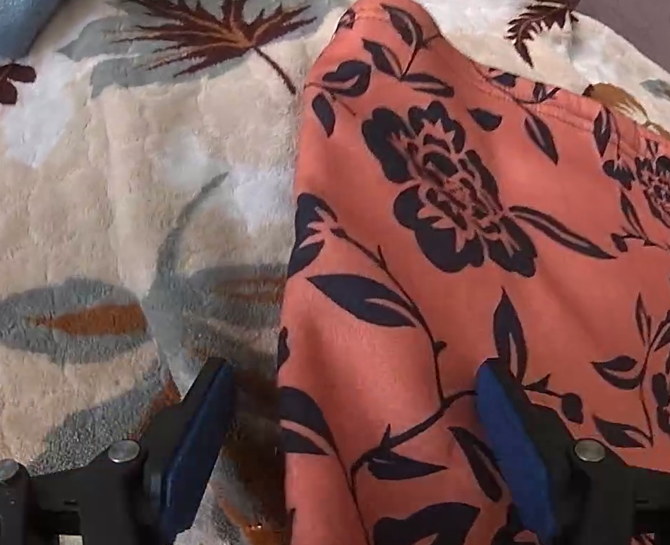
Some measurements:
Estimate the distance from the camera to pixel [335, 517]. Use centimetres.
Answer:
The distance between the lens and pixel [335, 517] is 7.8 cm.
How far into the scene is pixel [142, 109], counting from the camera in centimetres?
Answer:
The picture puts pixel [142, 109] at a depth of 16.9 cm.
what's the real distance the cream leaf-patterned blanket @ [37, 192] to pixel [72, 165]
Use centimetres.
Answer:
Straight-line distance, the cream leaf-patterned blanket @ [37, 192] to pixel [72, 165]: 1.9 cm.
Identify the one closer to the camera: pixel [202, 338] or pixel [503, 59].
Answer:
When pixel [202, 338] and pixel [503, 59] are compared by distance to the camera, the closer is pixel [202, 338].
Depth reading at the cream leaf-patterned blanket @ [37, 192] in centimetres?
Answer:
The cream leaf-patterned blanket @ [37, 192] lies at roughly 14.8 cm from the camera.
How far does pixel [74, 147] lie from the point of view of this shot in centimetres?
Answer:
Pixel [74, 147] is at a depth of 15.9 cm.
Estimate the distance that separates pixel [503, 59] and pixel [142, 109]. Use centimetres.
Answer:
The distance of pixel [503, 59] from pixel [142, 109] is about 23.2 cm.
